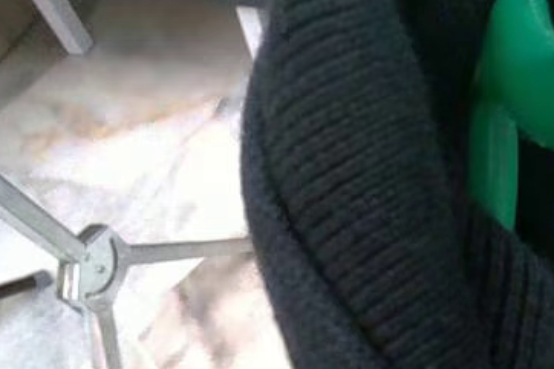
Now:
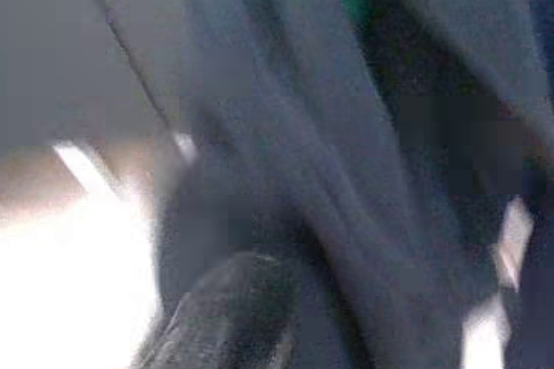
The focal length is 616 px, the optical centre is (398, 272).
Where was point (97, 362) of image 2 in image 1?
[223, 229]
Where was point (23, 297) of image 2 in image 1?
[178, 155]
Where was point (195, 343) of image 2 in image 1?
on the gripper
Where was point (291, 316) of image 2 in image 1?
on the gripper
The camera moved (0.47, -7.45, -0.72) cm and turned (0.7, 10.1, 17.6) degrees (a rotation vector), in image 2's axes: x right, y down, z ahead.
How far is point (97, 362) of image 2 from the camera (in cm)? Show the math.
In image 1: (223, 229)
Lens distortion: small
Corrected for the turn = (223, 229) rotated by (-0.7, -10.1, -17.6) degrees = (96, 310)
Parallax in y = 310 - 362 = -52 px
Pixels from centre = 310 - 272 = 38 px
Depth = (focal length × move down - pixels from centre × move ahead) / parallax = (616 × (-7.45) - 38 × (-0.72)) / (-52) = (-4589.2 - (-27.36)) / (-52) = -4561.84 / (-52) = 87.7 cm
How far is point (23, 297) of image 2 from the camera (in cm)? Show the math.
In image 1: (178, 155)
Lens distortion: small
Corrected for the turn = (178, 155) rotated by (-0.7, -10.1, -17.6) degrees = (21, 248)
Parallax in y = 248 - 297 = -49 px
Pixels from centre = 248 - 272 = -24 px
Depth = (focal length × move down - pixels from centre × move ahead) / parallax = (616 × (-7.45) - (-24) × (-0.72)) / (-49) = (-4589.2 - 17.28) / (-49) = -4606.48 / (-49) = 94.0 cm
